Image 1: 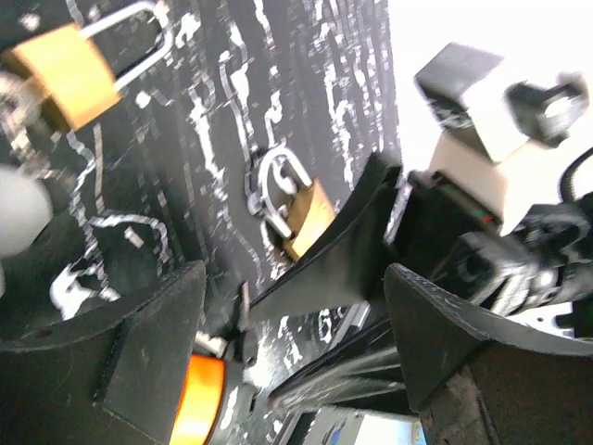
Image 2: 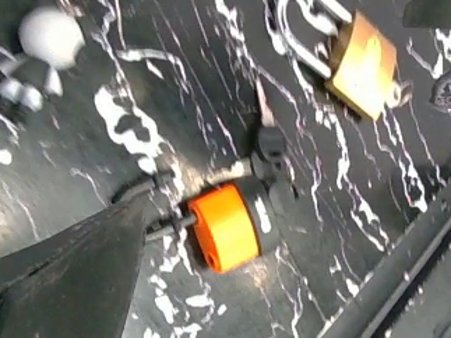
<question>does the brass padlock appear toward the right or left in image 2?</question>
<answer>right</answer>
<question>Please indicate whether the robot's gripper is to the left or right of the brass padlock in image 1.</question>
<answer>right</answer>
